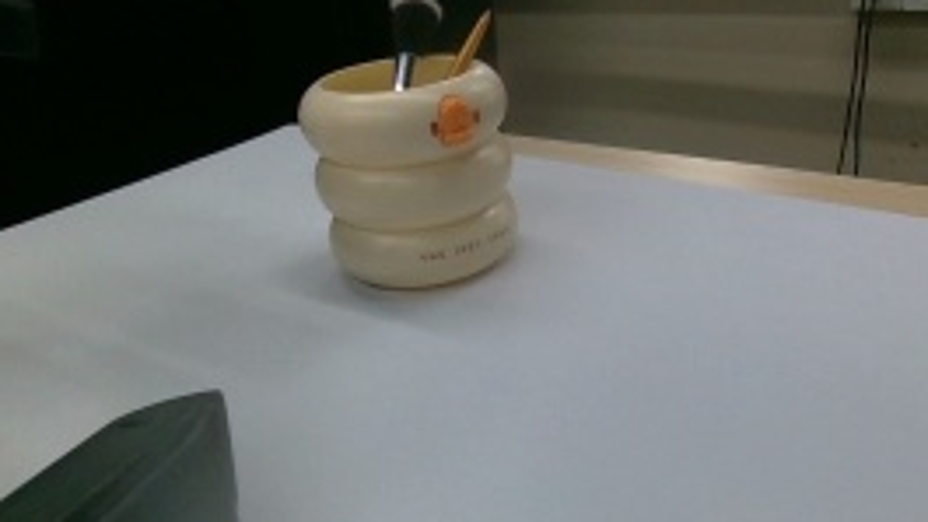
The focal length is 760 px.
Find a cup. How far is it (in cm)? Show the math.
Pixel: (407, 145)
Edges: (401, 94), (418, 286)
Apparent size = sqrt((418 - 401)**2 + (286 - 94)**2) = 193 px
Actual size ~ 9.1 cm
Distance from the camera = focal length * actual size / apparent size = 760 * 9.1 / 193 = 35.8 cm
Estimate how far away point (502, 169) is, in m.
0.38
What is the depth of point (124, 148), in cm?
102.6
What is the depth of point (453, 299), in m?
0.38
